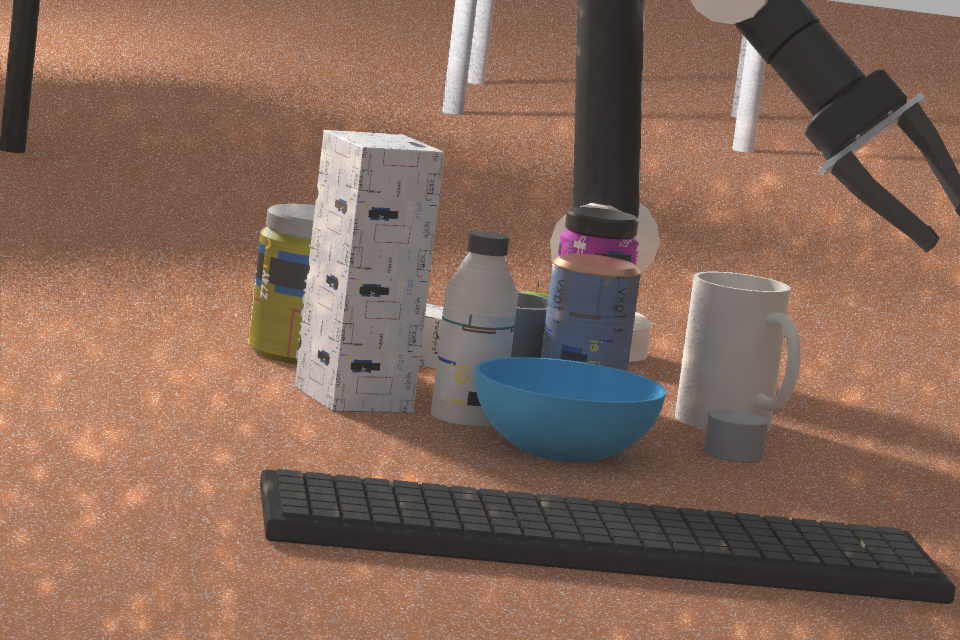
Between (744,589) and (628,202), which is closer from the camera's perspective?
(744,589)

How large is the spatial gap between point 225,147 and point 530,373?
51.96 inches

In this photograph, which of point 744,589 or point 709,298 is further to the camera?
point 709,298

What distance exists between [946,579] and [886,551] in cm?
5.4

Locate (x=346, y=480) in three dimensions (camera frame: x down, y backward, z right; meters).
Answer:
(0.104, -2.080, -0.086)

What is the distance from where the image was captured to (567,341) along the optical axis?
2389 mm

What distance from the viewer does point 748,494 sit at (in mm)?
2255

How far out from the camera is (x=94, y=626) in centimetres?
175.5

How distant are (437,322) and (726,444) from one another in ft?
0.983

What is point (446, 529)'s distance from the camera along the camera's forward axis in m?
1.992

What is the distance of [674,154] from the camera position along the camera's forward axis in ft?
13.277

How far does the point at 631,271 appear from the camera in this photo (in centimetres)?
239.0

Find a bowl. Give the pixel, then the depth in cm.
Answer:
[562, 417], 224.4 cm

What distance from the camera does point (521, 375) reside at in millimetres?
2362

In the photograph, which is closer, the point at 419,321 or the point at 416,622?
the point at 416,622

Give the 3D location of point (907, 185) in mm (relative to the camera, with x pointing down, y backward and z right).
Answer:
(-168, -4026, 535)

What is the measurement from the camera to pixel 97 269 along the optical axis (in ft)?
9.170

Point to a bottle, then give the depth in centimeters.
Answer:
(473, 327), 235.0 centimeters

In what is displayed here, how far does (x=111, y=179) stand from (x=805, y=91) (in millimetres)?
951
